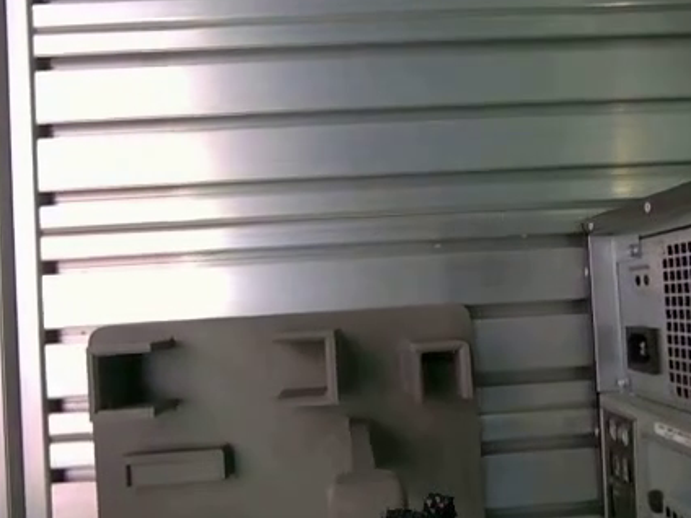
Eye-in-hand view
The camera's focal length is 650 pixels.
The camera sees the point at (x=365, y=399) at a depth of 36.4cm.
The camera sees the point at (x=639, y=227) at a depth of 31.9cm.
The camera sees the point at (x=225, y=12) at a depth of 38.8cm.
